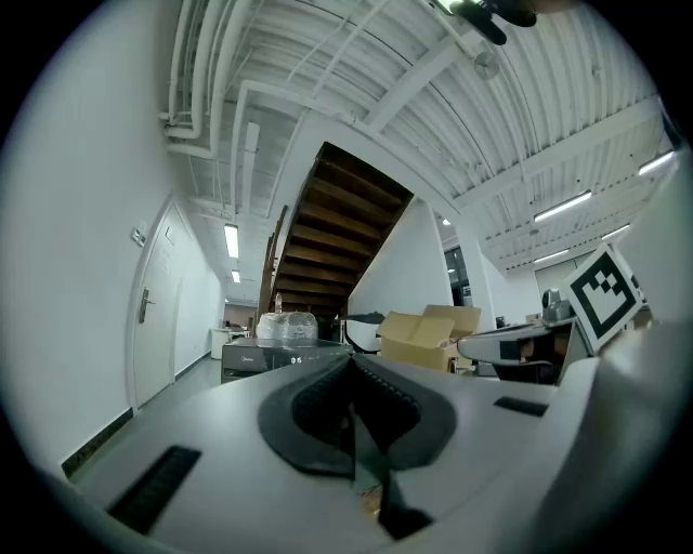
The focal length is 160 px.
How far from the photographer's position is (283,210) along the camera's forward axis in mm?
1889

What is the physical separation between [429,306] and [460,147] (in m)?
1.777

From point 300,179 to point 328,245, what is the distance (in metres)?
0.816

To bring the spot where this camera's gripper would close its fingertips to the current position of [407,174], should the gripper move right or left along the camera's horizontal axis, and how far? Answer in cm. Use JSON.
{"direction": "right", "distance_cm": 59.1}

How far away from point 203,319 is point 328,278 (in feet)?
9.488

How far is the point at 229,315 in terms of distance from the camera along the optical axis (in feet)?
14.258

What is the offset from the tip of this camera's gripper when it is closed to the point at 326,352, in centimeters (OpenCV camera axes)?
(-10.4, 29.6, 58.1)

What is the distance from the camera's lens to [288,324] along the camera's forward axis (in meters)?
1.470

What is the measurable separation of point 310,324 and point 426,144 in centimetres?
220.2

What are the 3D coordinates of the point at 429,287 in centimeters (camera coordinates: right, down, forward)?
(88.6, 13.8, 166.6)

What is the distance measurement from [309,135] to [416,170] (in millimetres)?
1052

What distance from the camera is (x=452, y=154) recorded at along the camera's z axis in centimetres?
137.7

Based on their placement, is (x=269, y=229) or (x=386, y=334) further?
(x=269, y=229)

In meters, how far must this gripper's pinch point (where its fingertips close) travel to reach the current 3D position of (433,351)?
0.991

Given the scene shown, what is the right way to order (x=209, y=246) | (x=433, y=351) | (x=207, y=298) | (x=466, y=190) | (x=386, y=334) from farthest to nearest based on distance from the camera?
1. (x=207, y=298)
2. (x=209, y=246)
3. (x=466, y=190)
4. (x=386, y=334)
5. (x=433, y=351)

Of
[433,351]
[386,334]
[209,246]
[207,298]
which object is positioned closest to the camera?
[433,351]

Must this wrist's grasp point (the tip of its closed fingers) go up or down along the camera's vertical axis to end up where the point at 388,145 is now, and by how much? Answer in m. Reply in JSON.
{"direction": "up", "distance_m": 1.182}

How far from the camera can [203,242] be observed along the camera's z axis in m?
2.266

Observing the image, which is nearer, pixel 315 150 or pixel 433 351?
pixel 433 351

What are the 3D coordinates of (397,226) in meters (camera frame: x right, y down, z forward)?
(0.686, -0.659, 2.137)

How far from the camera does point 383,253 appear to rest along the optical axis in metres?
2.298

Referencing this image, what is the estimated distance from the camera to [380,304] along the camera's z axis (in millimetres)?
2216

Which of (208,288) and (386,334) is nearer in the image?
(386,334)

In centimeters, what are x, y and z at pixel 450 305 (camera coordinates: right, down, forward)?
(101.5, 30.7, 144.0)

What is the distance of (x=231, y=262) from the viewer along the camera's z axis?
3.576 m

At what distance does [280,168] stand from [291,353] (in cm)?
158.9

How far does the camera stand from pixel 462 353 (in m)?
0.141
